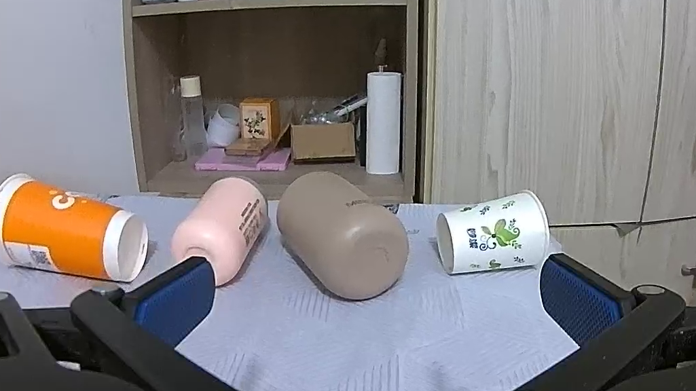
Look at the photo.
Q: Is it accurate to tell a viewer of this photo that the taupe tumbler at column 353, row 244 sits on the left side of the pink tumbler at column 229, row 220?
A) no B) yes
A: A
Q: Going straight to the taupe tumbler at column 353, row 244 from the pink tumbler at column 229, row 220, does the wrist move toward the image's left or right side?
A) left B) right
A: B
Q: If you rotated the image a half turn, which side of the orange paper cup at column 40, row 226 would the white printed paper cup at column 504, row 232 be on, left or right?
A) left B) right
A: A
